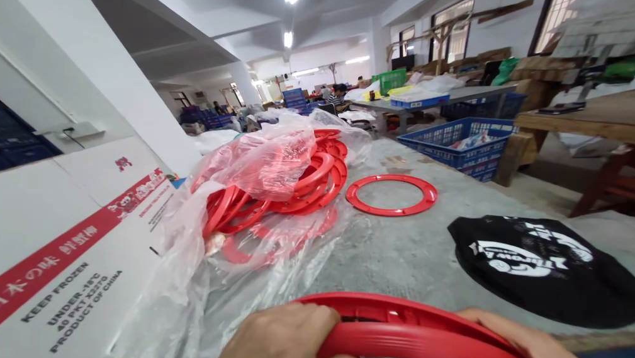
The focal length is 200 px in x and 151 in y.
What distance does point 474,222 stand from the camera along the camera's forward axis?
21.83 inches

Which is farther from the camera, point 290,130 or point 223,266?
point 290,130

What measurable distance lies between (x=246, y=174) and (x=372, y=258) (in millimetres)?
480

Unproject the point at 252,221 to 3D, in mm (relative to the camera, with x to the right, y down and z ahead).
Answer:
(-214, 184, 638)

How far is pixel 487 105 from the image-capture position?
2823 mm

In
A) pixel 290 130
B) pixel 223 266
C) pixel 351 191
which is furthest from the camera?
pixel 290 130

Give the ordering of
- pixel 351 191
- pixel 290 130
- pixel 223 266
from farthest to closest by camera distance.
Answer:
1. pixel 290 130
2. pixel 351 191
3. pixel 223 266

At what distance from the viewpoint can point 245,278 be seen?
47.8cm

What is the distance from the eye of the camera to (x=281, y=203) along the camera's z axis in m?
0.727

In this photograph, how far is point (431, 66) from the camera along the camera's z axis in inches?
151.54

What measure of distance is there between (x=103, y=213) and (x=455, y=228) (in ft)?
2.753

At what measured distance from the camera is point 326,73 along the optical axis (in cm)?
561.9

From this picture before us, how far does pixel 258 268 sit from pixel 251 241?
0.117 metres

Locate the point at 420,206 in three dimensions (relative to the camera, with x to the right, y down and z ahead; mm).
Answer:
(319, 112, 651)

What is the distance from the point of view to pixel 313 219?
601mm

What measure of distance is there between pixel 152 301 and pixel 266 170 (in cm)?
47.0

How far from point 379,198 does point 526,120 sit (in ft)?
4.023

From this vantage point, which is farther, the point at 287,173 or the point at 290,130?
the point at 290,130

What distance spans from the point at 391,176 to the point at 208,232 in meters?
0.708

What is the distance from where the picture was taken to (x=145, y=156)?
59.1 centimetres

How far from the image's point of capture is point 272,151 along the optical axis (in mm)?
704

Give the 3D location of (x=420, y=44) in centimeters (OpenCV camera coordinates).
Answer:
(225.3, -389.2, 438.6)
